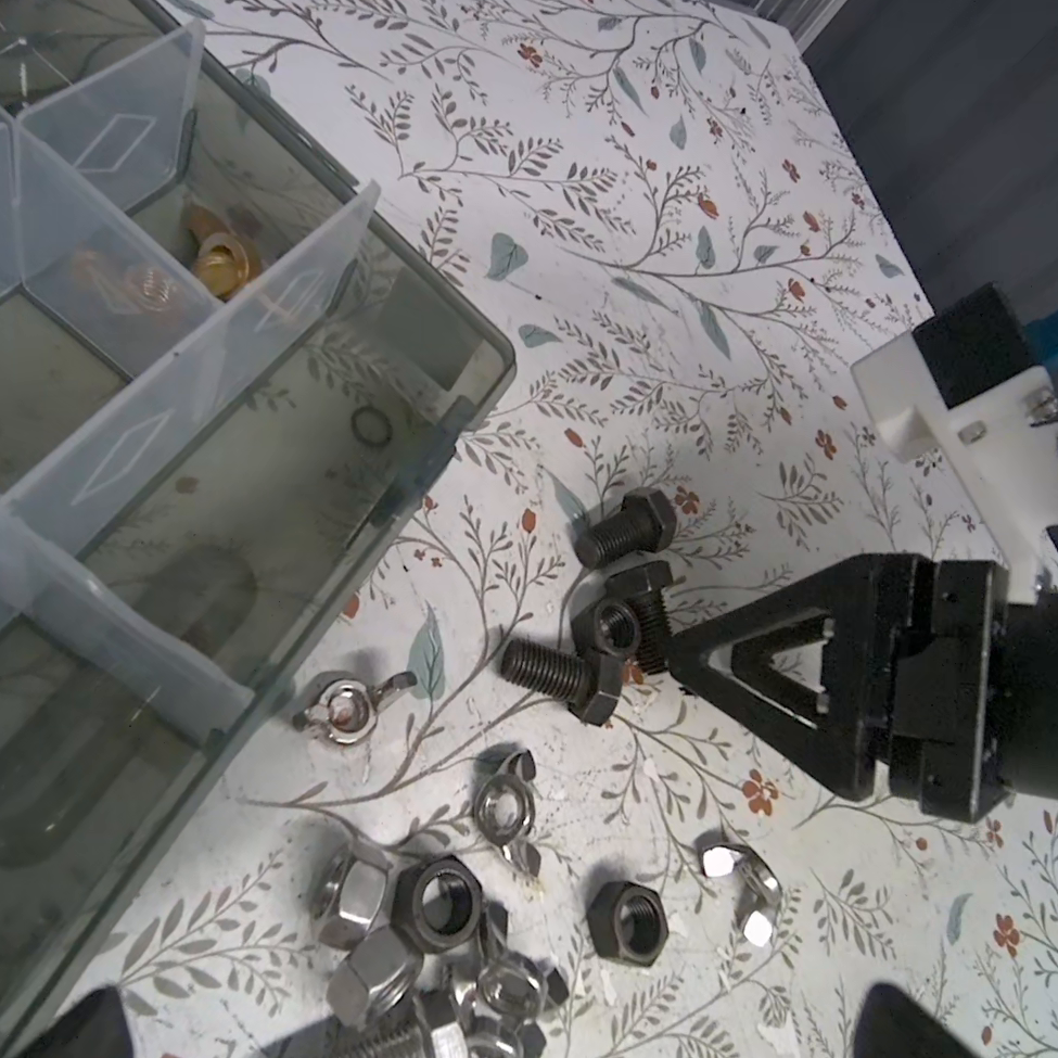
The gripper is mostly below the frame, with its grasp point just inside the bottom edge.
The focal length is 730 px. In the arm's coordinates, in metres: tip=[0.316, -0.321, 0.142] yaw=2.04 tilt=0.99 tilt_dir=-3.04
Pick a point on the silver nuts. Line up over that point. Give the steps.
Silver nuts: at (348, 913)
Going straight down, the gripper lands at: (270, 997)
Gap right in the image ≈ 0.012 m
Gap up in the image ≈ 0.019 m
Image right, in the arm's axes = (cos(yaw), sin(yaw)) = (cos(2.04), sin(2.04)) = (-0.452, 0.892)
Image up, in the arm's axes = (-sin(yaw), cos(yaw)) = (-0.892, -0.452)
Move = gap right × image right + gap up × image up = 0.012 × (-0.452, 0.892) + 0.019 × (-0.892, -0.452) = (-0.022, 0.002) m
New position = tip + move = (0.316, -0.321) + (-0.022, 0.002) = (0.294, -0.319) m
Distance to move = √((-0.022)² + 0.002²) = 0.022 m
Already lined up (within 0.02 m)? 0.022 ≥ 0.02, so no
